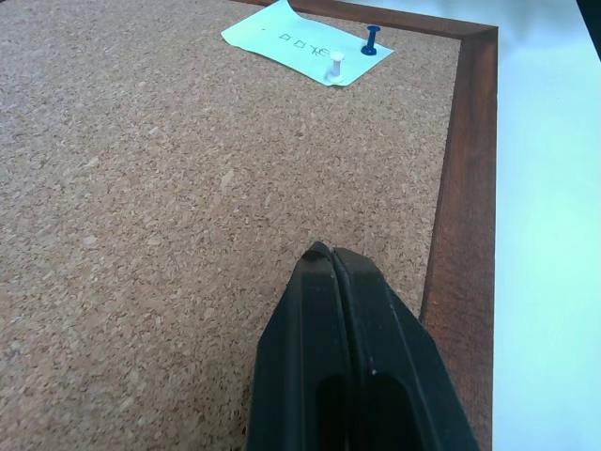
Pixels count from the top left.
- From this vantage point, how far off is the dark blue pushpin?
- I'd say 185 mm.
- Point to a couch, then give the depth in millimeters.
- I can't spot any couch.
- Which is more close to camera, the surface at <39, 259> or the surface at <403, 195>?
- The surface at <39, 259> is nearer.
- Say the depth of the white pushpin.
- It's about 164 mm away.
